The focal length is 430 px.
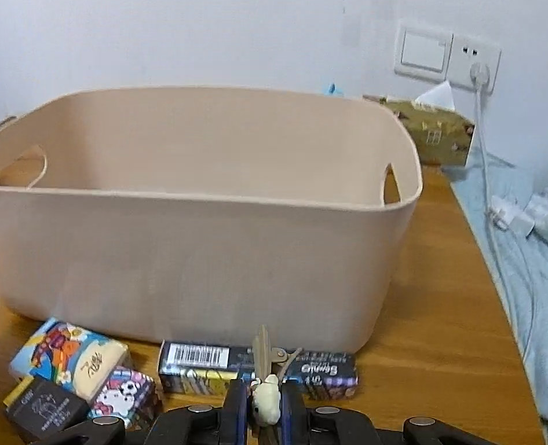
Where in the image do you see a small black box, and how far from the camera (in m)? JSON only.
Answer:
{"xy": [42, 408], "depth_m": 0.185}

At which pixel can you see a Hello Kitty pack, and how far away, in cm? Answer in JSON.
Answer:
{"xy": [123, 396], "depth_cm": 20.5}

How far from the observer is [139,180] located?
413mm

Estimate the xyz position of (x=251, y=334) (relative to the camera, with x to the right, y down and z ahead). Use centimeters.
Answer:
(-1.3, 6.3, 23.9)

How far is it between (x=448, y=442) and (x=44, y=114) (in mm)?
387

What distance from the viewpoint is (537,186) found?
714 millimetres

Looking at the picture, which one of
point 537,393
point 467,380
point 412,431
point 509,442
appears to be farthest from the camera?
point 537,393

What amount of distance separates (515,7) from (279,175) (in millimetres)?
533

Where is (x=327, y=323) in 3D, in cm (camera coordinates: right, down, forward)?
(2.9, 5.5, 23.1)

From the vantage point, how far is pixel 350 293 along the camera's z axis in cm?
21.9

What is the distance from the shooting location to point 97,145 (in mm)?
397

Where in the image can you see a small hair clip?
[268, 389]

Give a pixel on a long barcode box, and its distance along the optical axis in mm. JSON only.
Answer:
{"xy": [210, 367], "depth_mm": 227}

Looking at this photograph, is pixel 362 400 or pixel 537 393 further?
pixel 537 393

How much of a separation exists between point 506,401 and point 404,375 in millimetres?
74

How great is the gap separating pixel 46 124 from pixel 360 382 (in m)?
0.33

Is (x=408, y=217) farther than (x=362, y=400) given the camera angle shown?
No

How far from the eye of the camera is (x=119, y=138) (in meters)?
0.39

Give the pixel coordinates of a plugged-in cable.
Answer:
(483, 163)

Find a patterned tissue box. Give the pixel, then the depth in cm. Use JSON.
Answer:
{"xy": [431, 136], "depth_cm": 53.1}

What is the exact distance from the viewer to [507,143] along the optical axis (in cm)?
69.0

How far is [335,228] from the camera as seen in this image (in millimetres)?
194

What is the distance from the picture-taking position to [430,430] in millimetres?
79
